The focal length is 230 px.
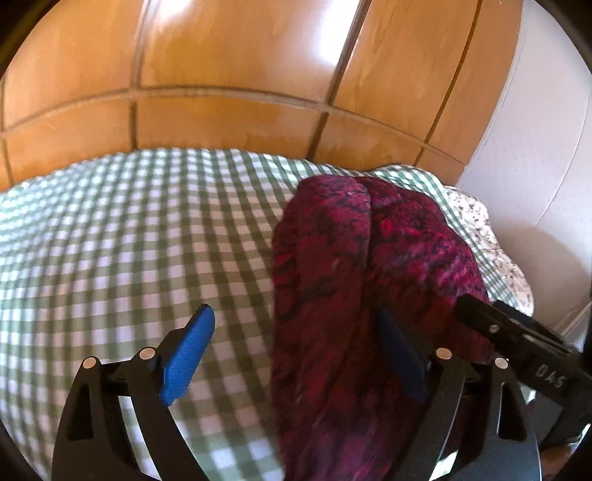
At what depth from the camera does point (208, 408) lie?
0.131 meters

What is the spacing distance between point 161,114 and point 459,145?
107.1cm

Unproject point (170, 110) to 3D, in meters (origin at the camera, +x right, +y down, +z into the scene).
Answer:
(-0.281, -0.305, 0.393)

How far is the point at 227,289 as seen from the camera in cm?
22.1

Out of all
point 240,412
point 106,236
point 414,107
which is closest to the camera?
point 240,412

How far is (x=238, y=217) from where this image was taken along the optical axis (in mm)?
310

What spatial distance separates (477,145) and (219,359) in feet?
4.032

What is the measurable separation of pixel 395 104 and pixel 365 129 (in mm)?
135

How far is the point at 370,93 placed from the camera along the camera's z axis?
50.2cm

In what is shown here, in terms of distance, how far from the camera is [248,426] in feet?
0.425

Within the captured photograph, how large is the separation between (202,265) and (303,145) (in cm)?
46.3

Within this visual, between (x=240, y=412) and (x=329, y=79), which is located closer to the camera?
(x=240, y=412)

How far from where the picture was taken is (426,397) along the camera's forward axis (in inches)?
2.13

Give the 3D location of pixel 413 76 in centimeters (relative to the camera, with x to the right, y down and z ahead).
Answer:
(35.5, -50.8, 47.6)

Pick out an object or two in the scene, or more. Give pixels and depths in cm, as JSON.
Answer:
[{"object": "green-and-white checked bed cover", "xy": [111, 259], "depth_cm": 19.5}]

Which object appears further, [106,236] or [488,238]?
[488,238]

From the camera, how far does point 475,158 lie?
2.434 feet

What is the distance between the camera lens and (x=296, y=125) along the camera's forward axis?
1.731ft
